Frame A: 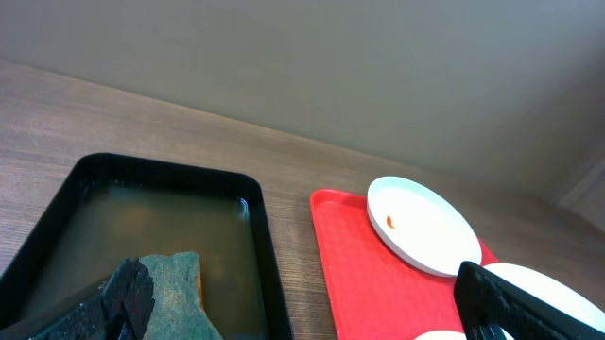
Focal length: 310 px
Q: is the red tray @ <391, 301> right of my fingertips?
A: yes
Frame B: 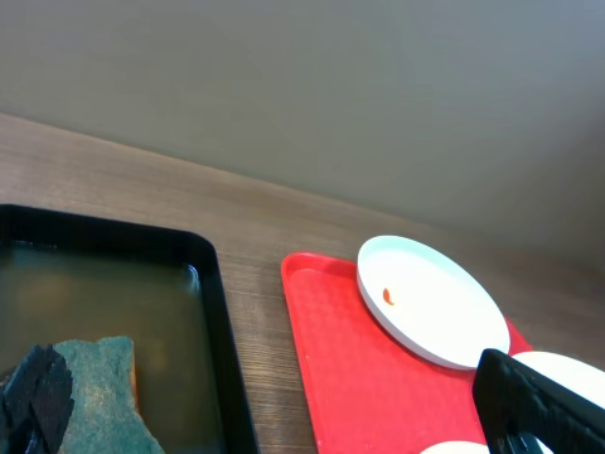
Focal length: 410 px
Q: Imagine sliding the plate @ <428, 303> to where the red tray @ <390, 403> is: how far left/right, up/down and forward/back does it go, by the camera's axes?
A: left: 8.4 cm; down: 5.7 cm; back: 13.7 cm
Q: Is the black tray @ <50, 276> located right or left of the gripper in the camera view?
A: left
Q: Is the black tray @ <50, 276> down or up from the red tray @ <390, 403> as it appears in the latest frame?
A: up
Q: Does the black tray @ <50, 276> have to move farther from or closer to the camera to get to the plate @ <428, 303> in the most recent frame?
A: farther
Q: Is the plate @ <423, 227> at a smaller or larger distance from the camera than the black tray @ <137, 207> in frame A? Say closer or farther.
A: farther
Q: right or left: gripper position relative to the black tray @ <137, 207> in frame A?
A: right
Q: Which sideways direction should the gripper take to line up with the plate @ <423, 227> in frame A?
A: right
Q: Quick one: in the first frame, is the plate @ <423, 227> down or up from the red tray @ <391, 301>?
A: up
